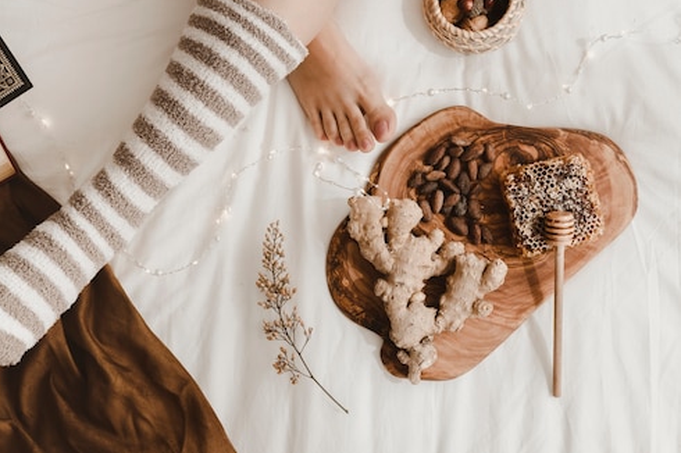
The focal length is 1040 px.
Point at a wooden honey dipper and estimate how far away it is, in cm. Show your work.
Pixel: (559, 242)
Opposite edges: (558, 395), (559, 210)
Size in the image = √((559 − 558)² + (395 − 210)²) = 185 px
Actual size ≈ 16.6 cm
Depth = focal length × actual size / size in the image = 1040 × 16.6 / 185 = 93.3 cm
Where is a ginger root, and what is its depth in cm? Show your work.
Pixel: (414, 274)
Opposite edges: (370, 196), (453, 331)
Size in the image = √((453 − 370)² + (331 − 196)²) = 158 px
Actual size ≈ 14.5 cm
Depth = focal length × actual size / size in the image = 1040 × 14.5 / 158 = 95.4 cm
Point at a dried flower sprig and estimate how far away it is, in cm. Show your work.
Pixel: (282, 314)
Opposite edges: (267, 227), (346, 413)
Size in the image = √((346 − 267)² + (413 − 227)²) = 202 px
Actual size ≈ 19.2 cm
Depth = focal length × actual size / size in the image = 1040 × 19.2 / 202 = 98.9 cm
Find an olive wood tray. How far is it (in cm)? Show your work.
Pixel: (496, 218)
Opposite edges: (355, 321), (610, 141)
Size in the image = √((610 − 355)² + (321 − 141)²) = 312 px
Actual size ≈ 29.6 cm
Depth = focal length × actual size / size in the image = 1040 × 29.6 / 312 = 98.7 cm
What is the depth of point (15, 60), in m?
1.002
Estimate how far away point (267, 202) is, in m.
1.013
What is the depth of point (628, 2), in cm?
101.1
